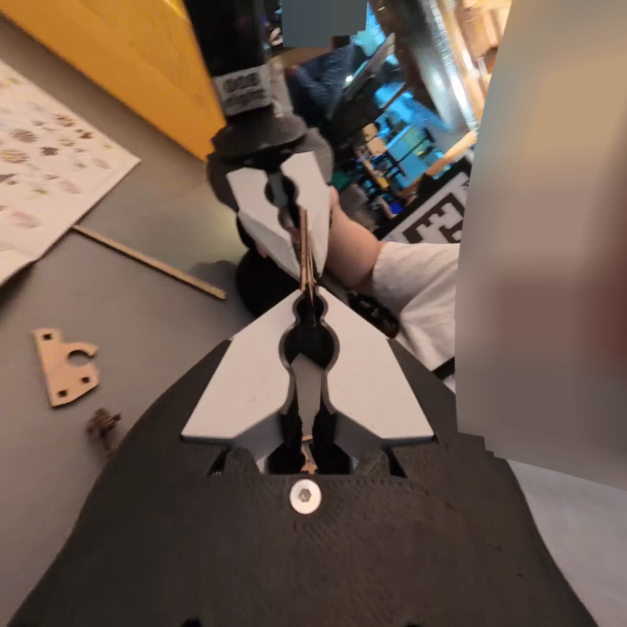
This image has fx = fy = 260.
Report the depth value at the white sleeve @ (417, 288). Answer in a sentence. From the lens, the white sleeve @ (417, 288) is about 40.3 cm away.
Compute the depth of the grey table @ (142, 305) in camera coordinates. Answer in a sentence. The grey table @ (142, 305) sits 17.2 cm from the camera.
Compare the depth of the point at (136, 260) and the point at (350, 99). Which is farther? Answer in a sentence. Between the point at (350, 99) and the point at (136, 260), the one that lies farther from the camera is the point at (350, 99).
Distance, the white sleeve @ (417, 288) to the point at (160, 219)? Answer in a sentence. Taking depth into account, the white sleeve @ (417, 288) and the point at (160, 219) are 34.3 cm apart.
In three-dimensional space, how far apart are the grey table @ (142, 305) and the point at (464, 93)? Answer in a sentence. distance from the grey table @ (142, 305) to the point at (464, 93) is roughly 681.2 cm
